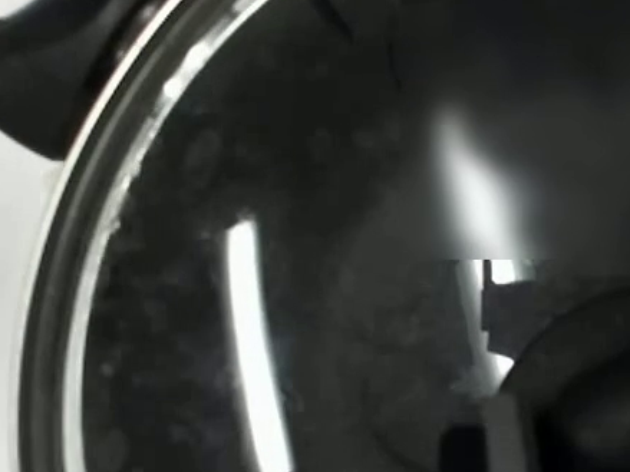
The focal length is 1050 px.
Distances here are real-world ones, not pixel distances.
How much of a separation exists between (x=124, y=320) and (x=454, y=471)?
98mm

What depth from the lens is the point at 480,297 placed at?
0.20 metres

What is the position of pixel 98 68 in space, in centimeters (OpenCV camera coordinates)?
(-4.8, -3.8, 25.8)

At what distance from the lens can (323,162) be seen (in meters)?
0.21

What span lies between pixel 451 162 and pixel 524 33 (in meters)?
0.03

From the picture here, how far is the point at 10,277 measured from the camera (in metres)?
0.37

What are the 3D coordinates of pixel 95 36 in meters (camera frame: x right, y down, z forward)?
(-0.048, -0.045, 0.256)

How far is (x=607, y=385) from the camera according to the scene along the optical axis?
15.3 cm

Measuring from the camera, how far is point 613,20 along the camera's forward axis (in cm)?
20.3

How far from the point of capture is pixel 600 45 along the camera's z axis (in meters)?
0.20

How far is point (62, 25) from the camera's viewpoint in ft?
0.84

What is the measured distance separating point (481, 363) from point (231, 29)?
82mm

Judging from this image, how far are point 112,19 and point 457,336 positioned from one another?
112 mm

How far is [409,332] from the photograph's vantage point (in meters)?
0.21

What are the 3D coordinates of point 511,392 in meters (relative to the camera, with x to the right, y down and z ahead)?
(0.032, 0.025, 0.167)

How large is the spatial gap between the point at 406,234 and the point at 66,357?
2.85 inches

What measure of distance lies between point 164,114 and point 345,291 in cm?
5.0

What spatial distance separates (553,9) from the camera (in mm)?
205
